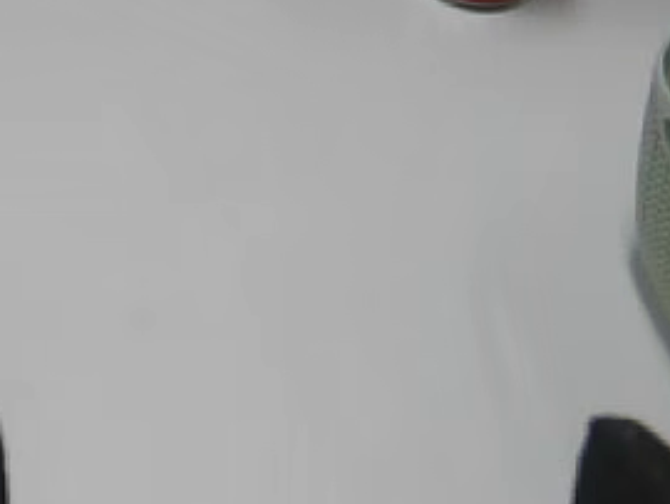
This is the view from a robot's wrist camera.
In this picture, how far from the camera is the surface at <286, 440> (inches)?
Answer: Depth: 16.1in.
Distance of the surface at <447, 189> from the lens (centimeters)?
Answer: Looks like 48.8cm.
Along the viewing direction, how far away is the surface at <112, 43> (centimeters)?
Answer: Close to 53.1cm.
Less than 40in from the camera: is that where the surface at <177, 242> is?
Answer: Yep
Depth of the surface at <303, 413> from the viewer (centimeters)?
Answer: Looks like 41.5cm.
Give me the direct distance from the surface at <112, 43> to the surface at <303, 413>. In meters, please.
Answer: Approximately 0.207m.
